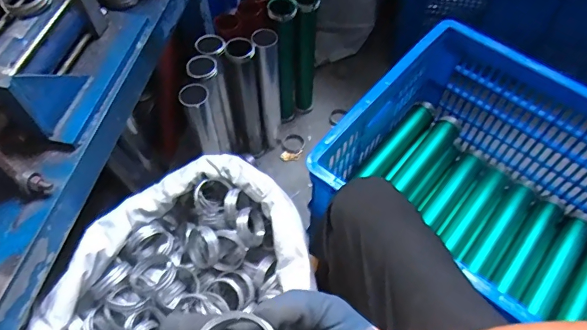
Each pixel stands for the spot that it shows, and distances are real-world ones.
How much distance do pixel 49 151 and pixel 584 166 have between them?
2.967ft

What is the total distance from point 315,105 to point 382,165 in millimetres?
272

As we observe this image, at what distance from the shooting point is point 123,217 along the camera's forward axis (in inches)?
22.77

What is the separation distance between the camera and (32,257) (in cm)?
48.1

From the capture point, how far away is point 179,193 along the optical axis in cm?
61.2

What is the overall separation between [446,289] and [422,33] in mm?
876

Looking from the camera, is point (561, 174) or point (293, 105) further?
point (293, 105)

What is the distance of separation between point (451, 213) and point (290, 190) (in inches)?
15.69

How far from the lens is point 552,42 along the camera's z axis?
118.3cm

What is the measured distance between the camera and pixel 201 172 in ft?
2.05

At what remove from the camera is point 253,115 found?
102.7 cm

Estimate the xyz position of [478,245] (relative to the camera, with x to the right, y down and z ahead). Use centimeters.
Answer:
(44.2, 19.1, 102.2)

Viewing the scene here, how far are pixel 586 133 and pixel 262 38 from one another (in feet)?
2.05

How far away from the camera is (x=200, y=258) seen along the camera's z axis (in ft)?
1.97

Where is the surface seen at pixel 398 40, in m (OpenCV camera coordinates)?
(0.301, -0.355, 1.224)

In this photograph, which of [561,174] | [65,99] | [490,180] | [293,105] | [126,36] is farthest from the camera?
[293,105]

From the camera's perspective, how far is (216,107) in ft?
2.91

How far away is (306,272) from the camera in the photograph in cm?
54.4

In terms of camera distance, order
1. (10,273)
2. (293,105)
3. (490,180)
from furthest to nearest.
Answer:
(293,105)
(490,180)
(10,273)

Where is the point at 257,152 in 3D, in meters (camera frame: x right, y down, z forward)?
(-0.097, -0.033, 1.138)

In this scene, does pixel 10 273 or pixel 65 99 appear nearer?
pixel 10 273

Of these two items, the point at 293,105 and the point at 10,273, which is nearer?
the point at 10,273

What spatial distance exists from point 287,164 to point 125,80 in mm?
572
